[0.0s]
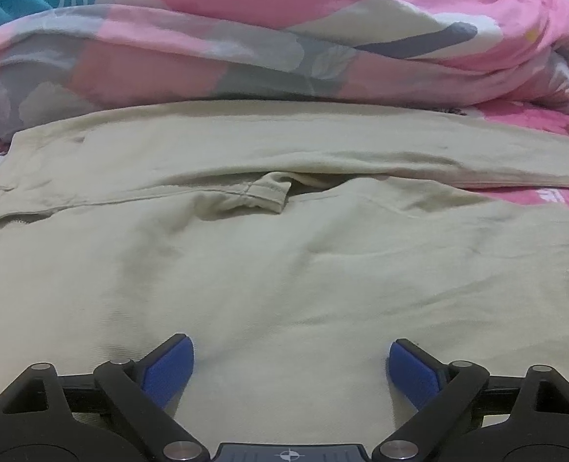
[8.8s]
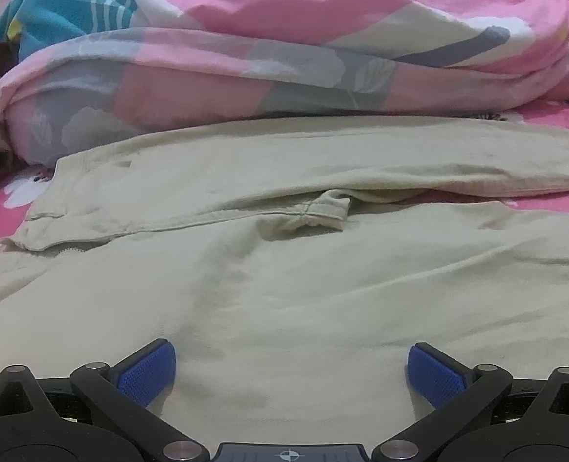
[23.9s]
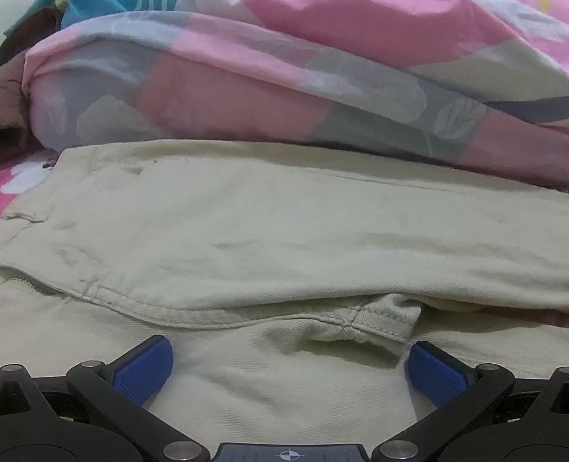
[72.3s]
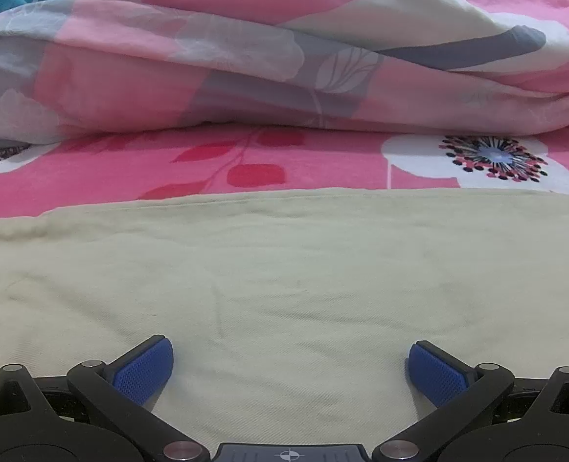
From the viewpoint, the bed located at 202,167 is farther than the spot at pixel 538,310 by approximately 14.7 cm.
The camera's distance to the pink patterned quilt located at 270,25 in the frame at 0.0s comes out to 38.8 cm.
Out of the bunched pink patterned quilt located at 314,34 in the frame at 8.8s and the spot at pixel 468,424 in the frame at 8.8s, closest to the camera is the spot at pixel 468,424 in the frame at 8.8s.
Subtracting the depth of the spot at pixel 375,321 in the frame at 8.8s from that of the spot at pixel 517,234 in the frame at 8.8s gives 4.6 cm.
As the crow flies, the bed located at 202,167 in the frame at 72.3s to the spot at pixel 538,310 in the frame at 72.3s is 26.8 cm.
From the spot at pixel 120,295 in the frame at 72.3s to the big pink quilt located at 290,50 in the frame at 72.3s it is 24.3 cm.
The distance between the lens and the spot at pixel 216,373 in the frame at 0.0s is 13.7 cm.
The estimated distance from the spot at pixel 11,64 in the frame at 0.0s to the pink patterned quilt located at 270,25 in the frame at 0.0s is 35.1 cm.
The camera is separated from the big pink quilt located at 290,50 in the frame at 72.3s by 29.2 cm.
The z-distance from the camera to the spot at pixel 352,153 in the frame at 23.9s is 35.9 cm.
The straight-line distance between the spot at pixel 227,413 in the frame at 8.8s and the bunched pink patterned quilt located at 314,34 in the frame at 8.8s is 39.9 cm.
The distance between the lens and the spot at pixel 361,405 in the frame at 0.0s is 12.5 cm.
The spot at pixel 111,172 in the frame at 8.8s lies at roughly 37.7 cm from the camera.
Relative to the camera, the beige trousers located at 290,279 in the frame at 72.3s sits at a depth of 17.4 cm.
